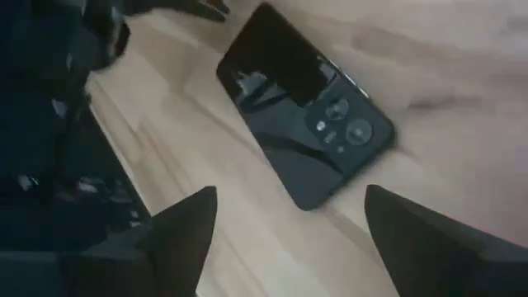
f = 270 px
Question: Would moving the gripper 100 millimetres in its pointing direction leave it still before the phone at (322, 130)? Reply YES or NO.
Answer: NO

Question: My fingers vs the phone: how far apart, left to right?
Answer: Right by 24 millimetres

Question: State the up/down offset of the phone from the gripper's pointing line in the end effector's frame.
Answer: Up by 10 millimetres

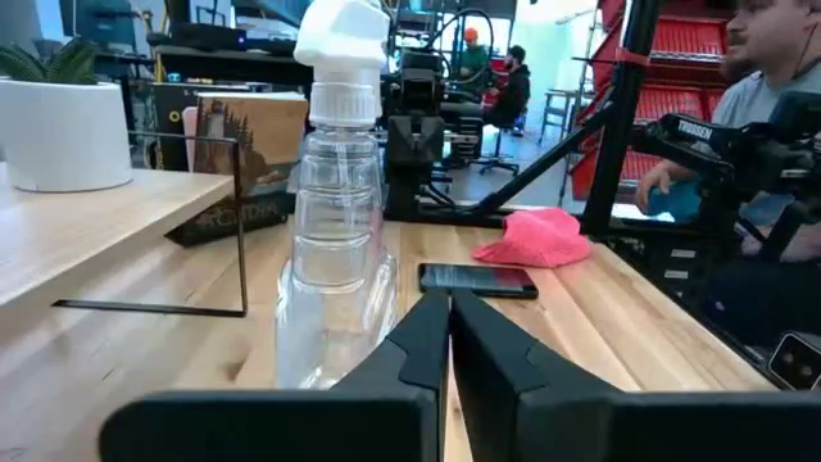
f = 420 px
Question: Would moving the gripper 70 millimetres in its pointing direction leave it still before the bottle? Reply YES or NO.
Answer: YES

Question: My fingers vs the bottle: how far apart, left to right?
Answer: Left by 47 millimetres

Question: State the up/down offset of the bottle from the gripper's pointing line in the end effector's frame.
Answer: Up by 18 millimetres

